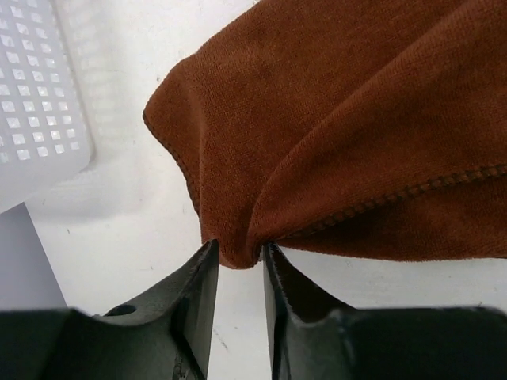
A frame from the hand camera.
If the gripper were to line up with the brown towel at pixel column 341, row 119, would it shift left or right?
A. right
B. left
A. right
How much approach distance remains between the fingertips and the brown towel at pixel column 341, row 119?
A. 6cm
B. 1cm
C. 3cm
C. 3cm
